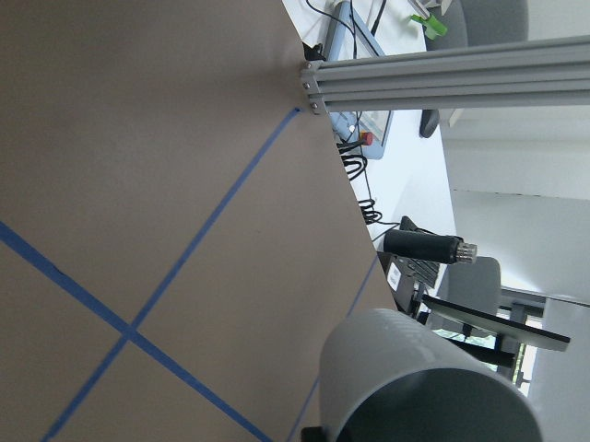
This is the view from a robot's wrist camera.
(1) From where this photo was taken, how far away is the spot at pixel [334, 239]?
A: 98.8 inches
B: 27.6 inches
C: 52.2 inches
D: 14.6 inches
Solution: B: 27.6 inches
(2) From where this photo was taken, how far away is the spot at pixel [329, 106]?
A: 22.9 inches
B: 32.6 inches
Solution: A: 22.9 inches
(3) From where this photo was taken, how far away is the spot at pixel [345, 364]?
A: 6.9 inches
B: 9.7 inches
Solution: A: 6.9 inches
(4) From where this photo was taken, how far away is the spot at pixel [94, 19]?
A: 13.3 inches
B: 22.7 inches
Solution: A: 13.3 inches
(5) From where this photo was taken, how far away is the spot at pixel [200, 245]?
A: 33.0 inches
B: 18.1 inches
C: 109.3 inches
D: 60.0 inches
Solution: B: 18.1 inches
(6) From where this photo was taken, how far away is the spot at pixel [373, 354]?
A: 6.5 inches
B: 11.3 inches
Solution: A: 6.5 inches
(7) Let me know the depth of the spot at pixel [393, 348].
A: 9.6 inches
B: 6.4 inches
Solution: B: 6.4 inches
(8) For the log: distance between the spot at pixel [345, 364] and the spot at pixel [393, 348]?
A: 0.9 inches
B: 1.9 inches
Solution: A: 0.9 inches
